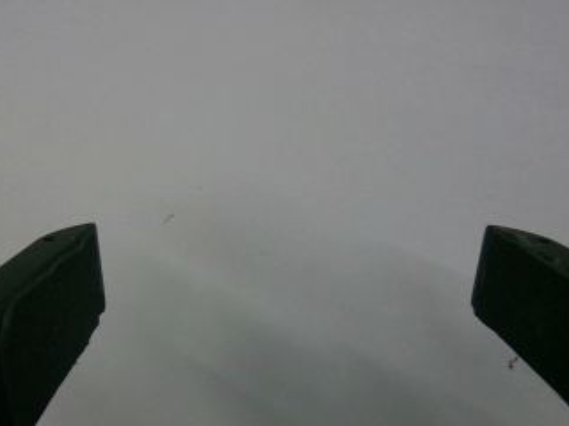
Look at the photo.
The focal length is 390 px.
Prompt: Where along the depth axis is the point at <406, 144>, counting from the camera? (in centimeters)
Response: In this image, the depth of the point at <406, 144> is roughly 17.5 centimetres.

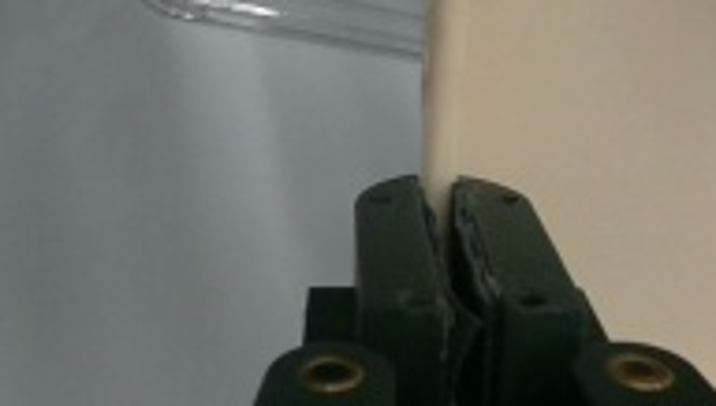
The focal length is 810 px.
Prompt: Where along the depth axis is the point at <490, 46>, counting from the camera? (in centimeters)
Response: In this image, the depth of the point at <490, 46> is roughly 9.8 centimetres.

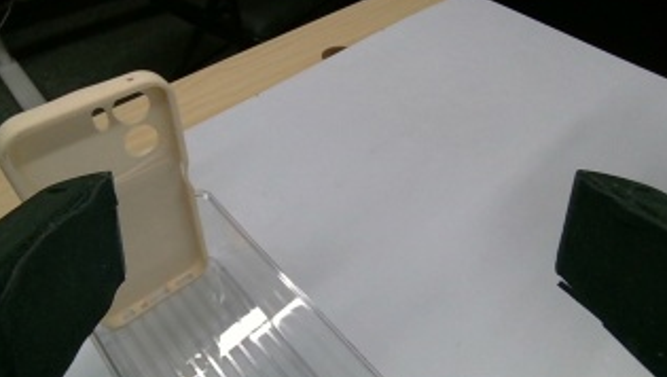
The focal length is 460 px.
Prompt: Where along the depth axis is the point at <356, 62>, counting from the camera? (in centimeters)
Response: In this image, the depth of the point at <356, 62> is roughly 52.9 centimetres.

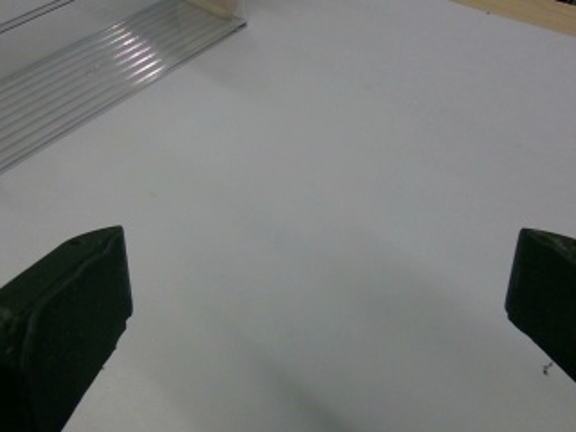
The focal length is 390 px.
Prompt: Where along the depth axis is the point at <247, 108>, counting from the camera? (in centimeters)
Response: In this image, the depth of the point at <247, 108> is roughly 26.3 centimetres.

